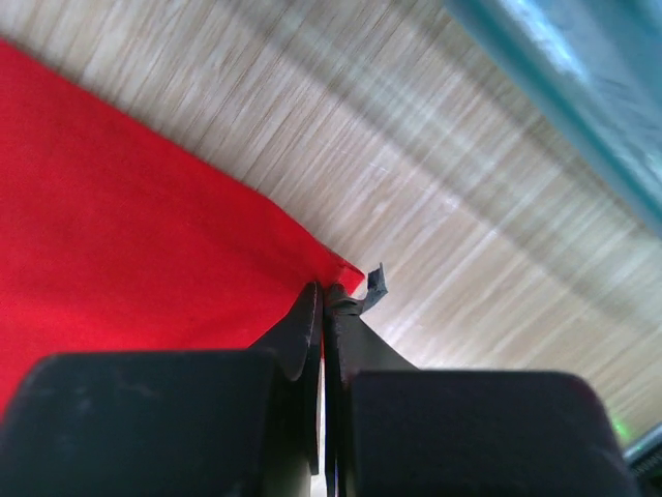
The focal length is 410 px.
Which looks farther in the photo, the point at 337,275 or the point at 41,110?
the point at 337,275

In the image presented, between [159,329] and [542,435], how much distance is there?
0.152m

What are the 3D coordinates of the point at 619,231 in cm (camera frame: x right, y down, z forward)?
(11.6, -0.7, 16.3)

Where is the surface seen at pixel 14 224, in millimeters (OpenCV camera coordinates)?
(-105, -8, 133)

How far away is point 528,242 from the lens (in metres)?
0.161

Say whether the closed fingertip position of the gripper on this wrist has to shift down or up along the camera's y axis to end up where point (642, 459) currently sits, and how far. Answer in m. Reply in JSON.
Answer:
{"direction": "down", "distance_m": 0.103}

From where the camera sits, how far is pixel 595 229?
0.161 meters

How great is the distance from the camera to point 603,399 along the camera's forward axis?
206 millimetres

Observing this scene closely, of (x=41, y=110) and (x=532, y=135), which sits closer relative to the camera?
(x=41, y=110)

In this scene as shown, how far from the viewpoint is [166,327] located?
157mm

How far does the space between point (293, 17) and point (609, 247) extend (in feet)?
0.495

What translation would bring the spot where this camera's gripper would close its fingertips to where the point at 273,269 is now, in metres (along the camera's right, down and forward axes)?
(-0.019, -0.010, 0.002)

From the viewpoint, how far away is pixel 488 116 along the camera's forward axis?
0.451ft

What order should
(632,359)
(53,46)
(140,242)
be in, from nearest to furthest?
(53,46) < (140,242) < (632,359)

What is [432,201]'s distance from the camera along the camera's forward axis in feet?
0.488

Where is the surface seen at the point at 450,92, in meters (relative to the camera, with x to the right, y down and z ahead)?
(0.039, -0.051, 0.133)

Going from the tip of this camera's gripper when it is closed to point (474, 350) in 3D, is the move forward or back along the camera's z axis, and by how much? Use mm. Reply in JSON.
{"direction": "forward", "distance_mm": 33}

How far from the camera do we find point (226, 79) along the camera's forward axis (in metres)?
0.124

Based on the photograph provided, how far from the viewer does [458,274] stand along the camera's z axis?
16.4cm

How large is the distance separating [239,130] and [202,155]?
0.015m

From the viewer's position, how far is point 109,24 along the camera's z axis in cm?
11.5

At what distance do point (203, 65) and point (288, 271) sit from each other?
7.4cm

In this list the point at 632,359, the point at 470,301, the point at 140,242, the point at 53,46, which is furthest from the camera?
the point at 632,359

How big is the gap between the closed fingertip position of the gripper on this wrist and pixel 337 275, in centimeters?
1.1

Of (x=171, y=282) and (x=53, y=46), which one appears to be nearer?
(x=53, y=46)
